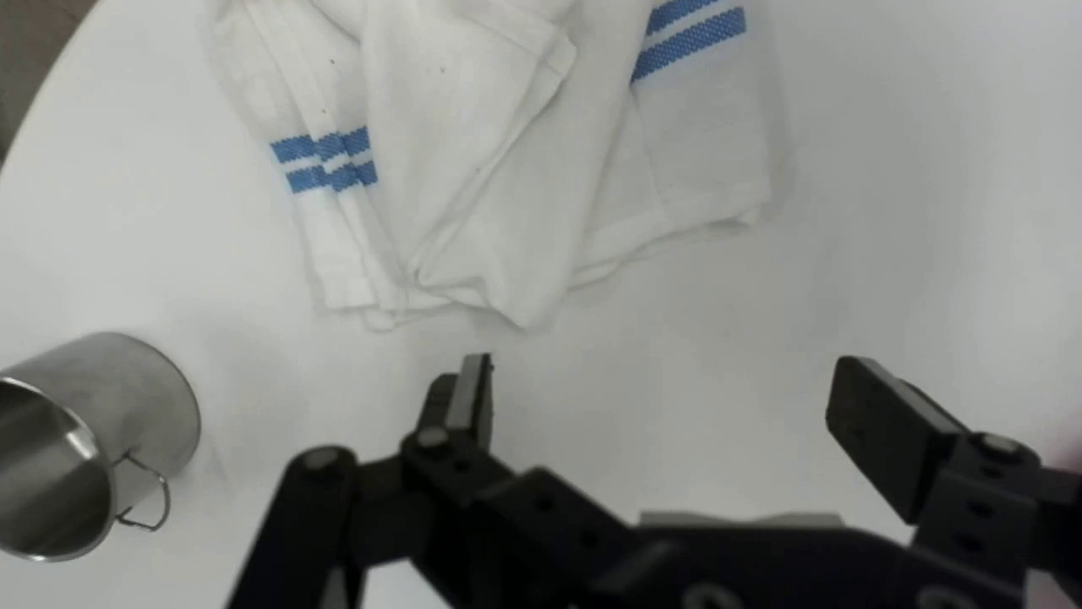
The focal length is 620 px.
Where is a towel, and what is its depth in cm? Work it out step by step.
Position in the image: (506, 160)
Opposite edges: (276, 165), (772, 165)
Size in the image = 772 − 276 = 496 px
Physical size ≈ 22.3 cm
Depth = focal length × physical size ÷ size in the image = 620 × 22.3 ÷ 496 = 27.9 cm
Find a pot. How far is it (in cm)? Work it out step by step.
Position in the image: (135, 390)
Opposite edges: (100, 333), (100, 543)
Size in the image = 543 − 333 = 210 px
Physical size ≈ 10.5 cm
Depth = focal length × physical size ÷ size in the image = 620 × 10.5 ÷ 210 = 31.0 cm
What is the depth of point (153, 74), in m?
0.29
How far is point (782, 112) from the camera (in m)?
0.26
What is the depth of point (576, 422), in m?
0.31
